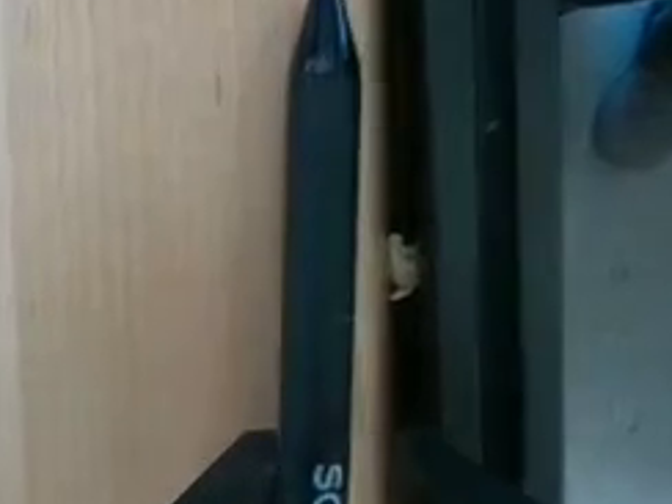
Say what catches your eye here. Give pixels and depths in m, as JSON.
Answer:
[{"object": "slim black pen", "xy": [318, 287], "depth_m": 0.119}]

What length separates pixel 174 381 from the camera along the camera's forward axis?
0.397 feet

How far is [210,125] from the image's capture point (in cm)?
12.3

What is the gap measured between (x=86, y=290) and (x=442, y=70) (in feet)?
0.188

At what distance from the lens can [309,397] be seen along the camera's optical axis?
0.117m

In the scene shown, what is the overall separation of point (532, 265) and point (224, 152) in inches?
1.83

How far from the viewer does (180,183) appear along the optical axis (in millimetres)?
122

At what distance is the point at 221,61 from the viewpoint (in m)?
0.124

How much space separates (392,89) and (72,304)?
2.14 inches

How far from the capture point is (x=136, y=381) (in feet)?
0.392

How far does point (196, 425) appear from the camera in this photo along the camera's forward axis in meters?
0.122

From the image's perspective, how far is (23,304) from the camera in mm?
116

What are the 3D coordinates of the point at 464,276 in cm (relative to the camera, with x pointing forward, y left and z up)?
(12.8, -1.8, -0.4)

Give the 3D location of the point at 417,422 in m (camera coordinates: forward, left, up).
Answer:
(0.130, -0.011, -0.025)
